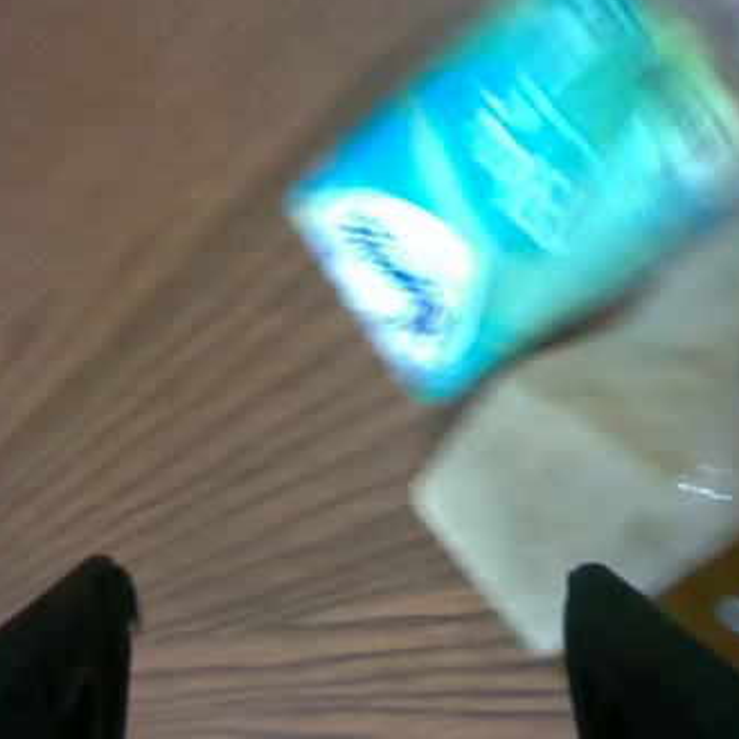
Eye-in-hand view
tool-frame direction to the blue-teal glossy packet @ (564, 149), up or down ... Up.
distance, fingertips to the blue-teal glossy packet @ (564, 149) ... 7.3 centimeters.
